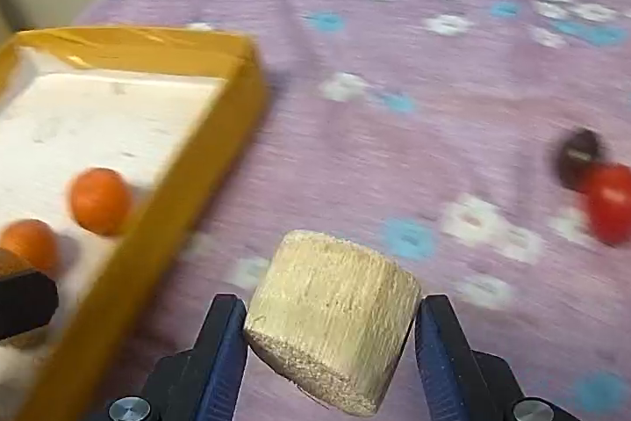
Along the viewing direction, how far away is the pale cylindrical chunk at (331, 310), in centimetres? I'd estimate 10.5 cm.
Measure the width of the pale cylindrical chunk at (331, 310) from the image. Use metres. The pale cylindrical chunk at (331, 310): about 0.033 m.
